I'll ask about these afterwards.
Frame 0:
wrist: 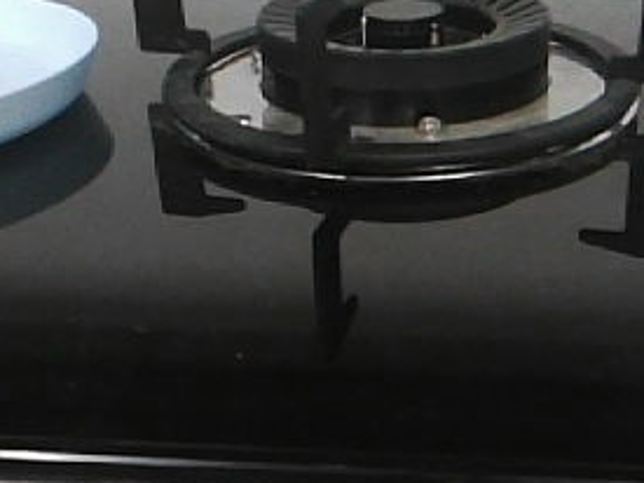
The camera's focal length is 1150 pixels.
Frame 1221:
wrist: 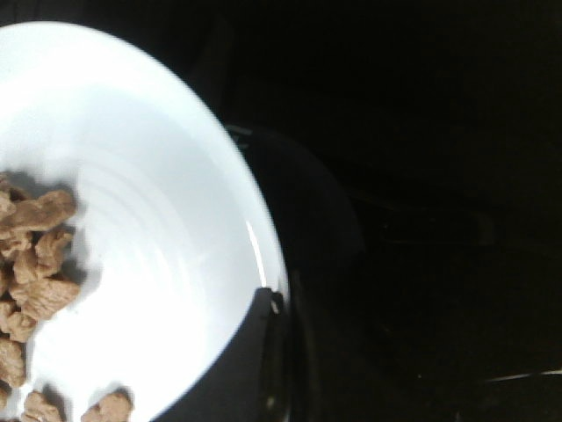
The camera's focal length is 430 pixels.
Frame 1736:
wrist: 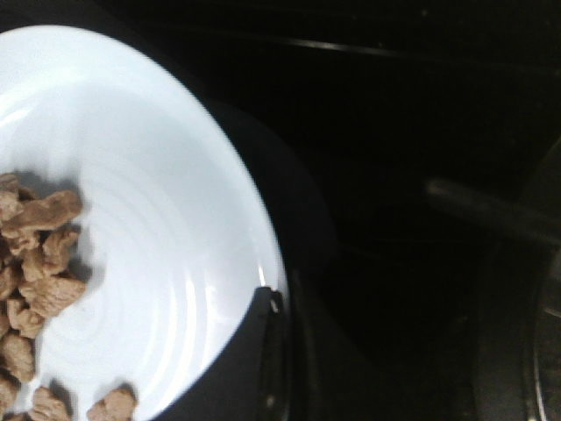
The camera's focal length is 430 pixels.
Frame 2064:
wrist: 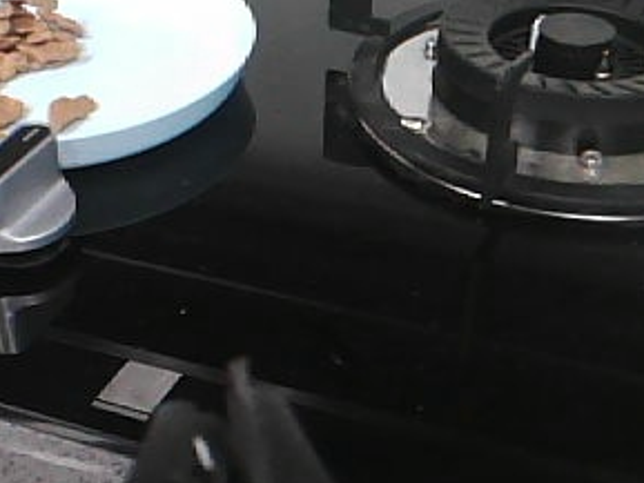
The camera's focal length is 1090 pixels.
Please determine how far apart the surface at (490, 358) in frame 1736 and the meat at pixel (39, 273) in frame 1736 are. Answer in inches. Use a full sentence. The Euclidean distance from the surface at (490, 358) in frame 1736 to the meat at pixel (39, 273) in frame 1736 measures 5.9 inches.
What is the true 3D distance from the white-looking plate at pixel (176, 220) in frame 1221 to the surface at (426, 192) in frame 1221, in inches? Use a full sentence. Between the white-looking plate at pixel (176, 220) in frame 1221 and the surface at (426, 192) in frame 1221, the distance is 3.6 inches.
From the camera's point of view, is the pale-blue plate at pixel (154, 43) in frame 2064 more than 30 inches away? no
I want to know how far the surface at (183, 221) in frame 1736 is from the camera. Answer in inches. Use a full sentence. The image puts the surface at (183, 221) in frame 1736 at a depth of 5.7 inches.
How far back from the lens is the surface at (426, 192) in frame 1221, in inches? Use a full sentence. From the lens, the surface at (426, 192) in frame 1221 is about 6.3 inches away.
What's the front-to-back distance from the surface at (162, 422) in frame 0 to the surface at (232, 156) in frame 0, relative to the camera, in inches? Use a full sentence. Along the optical axis, the surface at (232, 156) in frame 0 is offset behind the surface at (162, 422) in frame 0 by 5.3 inches.
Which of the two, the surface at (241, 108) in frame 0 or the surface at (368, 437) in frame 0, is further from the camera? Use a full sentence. Of the pair the surface at (241, 108) in frame 0 and the surface at (368, 437) in frame 0, the one farther out is the surface at (241, 108) in frame 0.
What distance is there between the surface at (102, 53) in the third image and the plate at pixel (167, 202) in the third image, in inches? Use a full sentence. In the real scene, the surface at (102, 53) in the third image and the plate at pixel (167, 202) in the third image are separated by 2.0 inches, point to point.
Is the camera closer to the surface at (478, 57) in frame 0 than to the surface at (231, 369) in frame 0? no
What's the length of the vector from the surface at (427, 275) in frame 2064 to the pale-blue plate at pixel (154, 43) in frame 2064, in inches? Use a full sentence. The distance of the surface at (427, 275) in frame 2064 from the pale-blue plate at pixel (154, 43) in frame 2064 is about 7.7 inches.
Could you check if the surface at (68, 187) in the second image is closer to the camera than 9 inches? yes
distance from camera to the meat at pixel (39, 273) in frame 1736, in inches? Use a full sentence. The estimated depth of the meat at pixel (39, 273) in frame 1736 from the camera is 6.2 inches.
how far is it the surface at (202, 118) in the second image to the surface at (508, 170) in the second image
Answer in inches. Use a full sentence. The real-world distance between the surface at (202, 118) in the second image and the surface at (508, 170) in the second image is approximately 4.2 inches.
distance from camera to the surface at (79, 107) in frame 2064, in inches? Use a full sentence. The surface at (79, 107) in frame 2064 has a depth from the camera of 17.5 inches.
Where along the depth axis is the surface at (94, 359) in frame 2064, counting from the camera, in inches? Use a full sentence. The distance from the camera to the surface at (94, 359) in frame 2064 is 13.3 inches.
